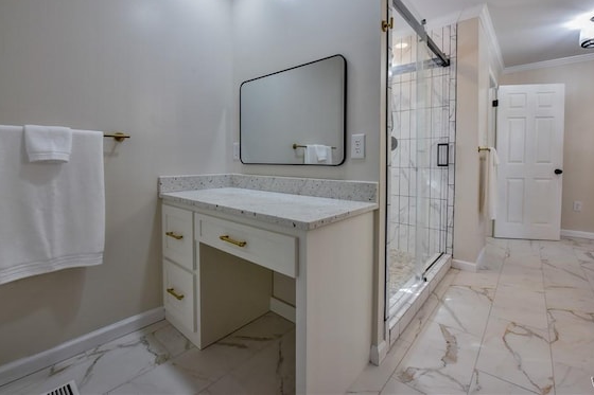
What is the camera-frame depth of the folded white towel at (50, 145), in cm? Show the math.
Edges: (24, 143), (72, 143)
Real size across the line of sight ≈ 21.2 cm
Size in pixels = 72 - 24 = 48 px
Focal length ≈ 280 px
Distance from the camera = focal length * real size / size in pixels = 280 * 21.2 / 48 = 123.7 cm
